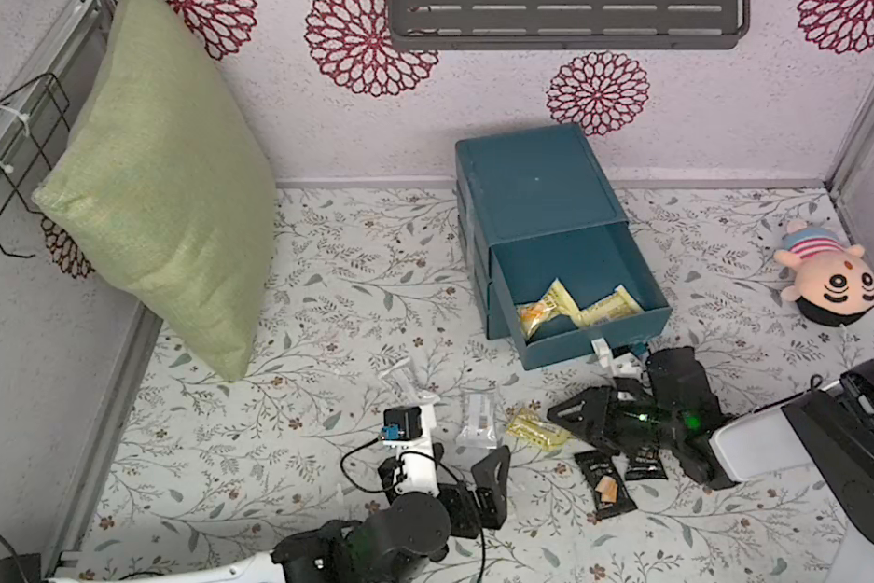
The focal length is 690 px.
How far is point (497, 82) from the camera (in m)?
1.14
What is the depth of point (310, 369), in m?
1.01
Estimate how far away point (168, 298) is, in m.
0.88
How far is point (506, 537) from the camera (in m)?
0.85
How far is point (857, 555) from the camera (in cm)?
57.5
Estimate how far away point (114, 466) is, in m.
0.92
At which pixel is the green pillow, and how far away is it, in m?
(187, 226), 0.865 m
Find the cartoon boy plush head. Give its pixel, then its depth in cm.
(830, 288), 100.1 cm
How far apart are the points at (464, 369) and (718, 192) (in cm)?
57.6
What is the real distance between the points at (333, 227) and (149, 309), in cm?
35.8
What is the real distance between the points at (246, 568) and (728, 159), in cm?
104.6
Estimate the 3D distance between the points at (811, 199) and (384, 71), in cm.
77.8
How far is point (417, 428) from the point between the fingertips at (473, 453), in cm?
12.5
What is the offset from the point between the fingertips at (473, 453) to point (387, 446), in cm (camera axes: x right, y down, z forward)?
-8.5, -3.7, -10.2
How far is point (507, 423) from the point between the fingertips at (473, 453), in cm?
15.3
